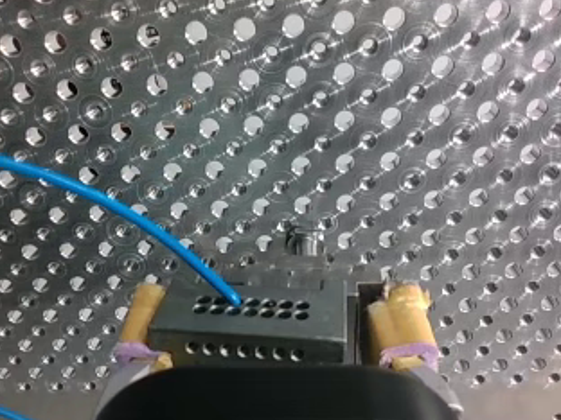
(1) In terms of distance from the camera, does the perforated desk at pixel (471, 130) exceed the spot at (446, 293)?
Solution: no
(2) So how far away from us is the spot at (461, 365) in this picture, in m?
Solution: Its depth is about 0.295 metres.
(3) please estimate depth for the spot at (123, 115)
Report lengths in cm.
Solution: About 24.0 centimetres.
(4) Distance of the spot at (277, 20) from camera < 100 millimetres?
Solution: no
